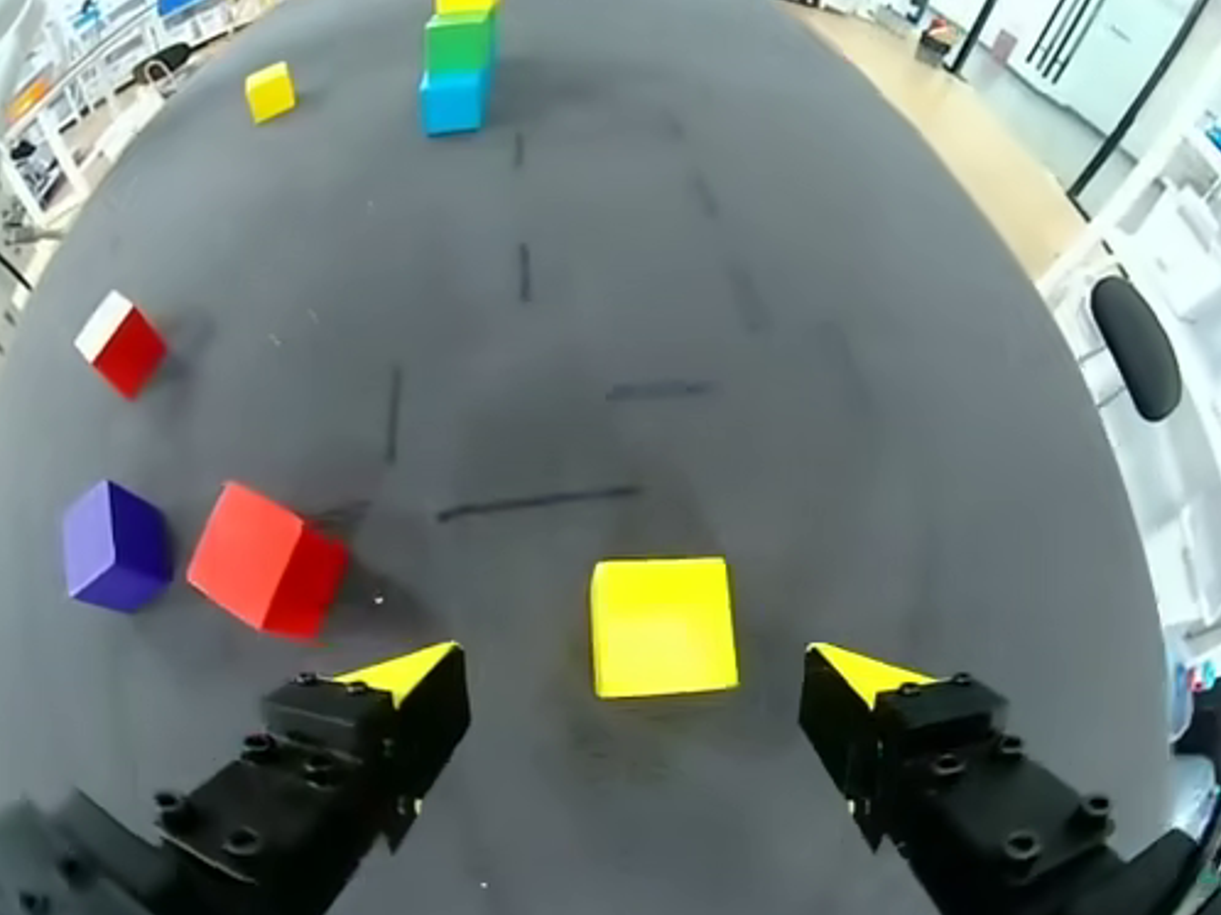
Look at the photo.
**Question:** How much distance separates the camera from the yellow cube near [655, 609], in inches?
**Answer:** 4.5

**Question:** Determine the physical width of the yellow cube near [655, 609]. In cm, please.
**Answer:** 3.2

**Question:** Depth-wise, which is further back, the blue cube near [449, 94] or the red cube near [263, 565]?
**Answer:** blue cube

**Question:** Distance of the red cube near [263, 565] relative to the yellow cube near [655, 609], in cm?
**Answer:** 9.6

